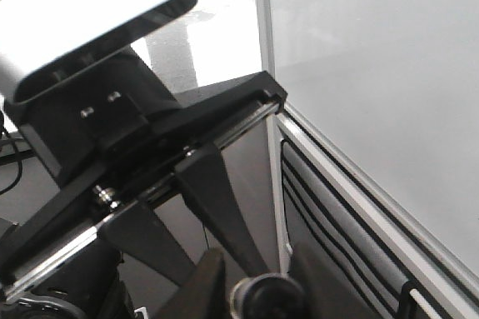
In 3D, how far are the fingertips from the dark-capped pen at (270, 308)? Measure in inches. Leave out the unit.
1.3
